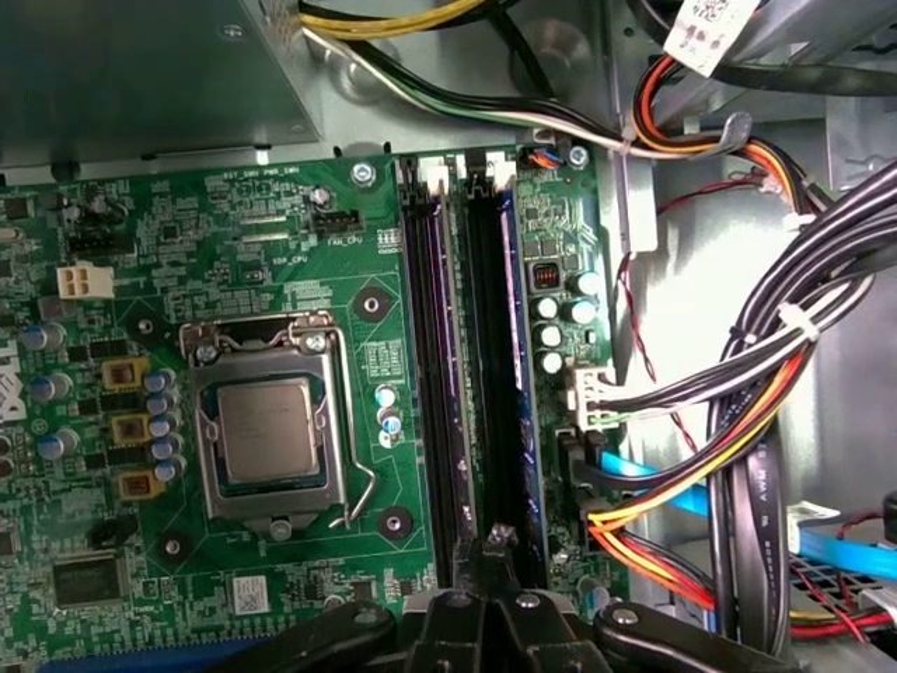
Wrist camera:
Width of the processor socket @ (274, 428) please. (Unit: metres)
Answer:
0.030 meters
Nearer to camera: the green motherboard @ (184, 253), or the grey metal power supply @ (142, 72)?
Answer:
The grey metal power supply
Checking: how far is the processor socket @ (274, 428) from my camera right now (metres)?
Answer:
0.181 meters
